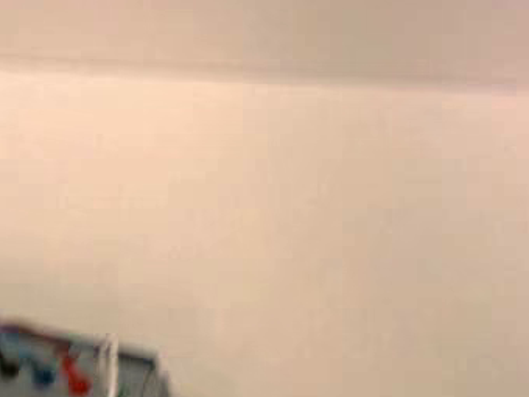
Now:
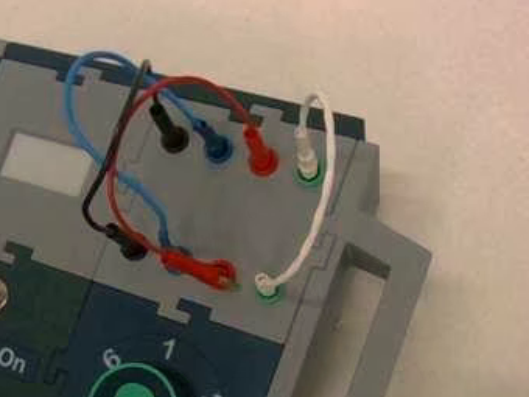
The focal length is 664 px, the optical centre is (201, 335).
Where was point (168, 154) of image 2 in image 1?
[2, 381]
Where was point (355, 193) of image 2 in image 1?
out of view
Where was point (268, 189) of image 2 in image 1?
out of view
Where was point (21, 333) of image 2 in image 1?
out of view
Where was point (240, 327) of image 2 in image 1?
out of view
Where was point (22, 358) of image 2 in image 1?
out of view
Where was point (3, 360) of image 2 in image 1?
out of view
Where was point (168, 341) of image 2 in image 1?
out of view
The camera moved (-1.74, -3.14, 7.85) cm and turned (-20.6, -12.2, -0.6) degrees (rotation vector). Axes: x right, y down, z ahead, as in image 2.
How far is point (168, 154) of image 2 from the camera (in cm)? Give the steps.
Match in image 1: (2, 381)
Lens distortion: small
With the camera's turn undone = (2, 381) rotated by (20.6, 12.2, 0.6) degrees = (146, 137)
Parallax in x = 146 − 168 = -22 px
Pixels from centre = 146 − 201 = -55 px
Depth = (focal length × move right − pixels from centre × move ahead) ÷ parallax = (664 × (-1.74) − (-55) × 7.85) ÷ (-22) = (-1155.36 − (-431.75)) ÷ (-22) = -723.61 ÷ (-22) = 32.9 cm
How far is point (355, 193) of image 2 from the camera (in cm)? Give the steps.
Match in image 1: out of view, so can't triangulate
Depth by eye ≈ 29.9 cm
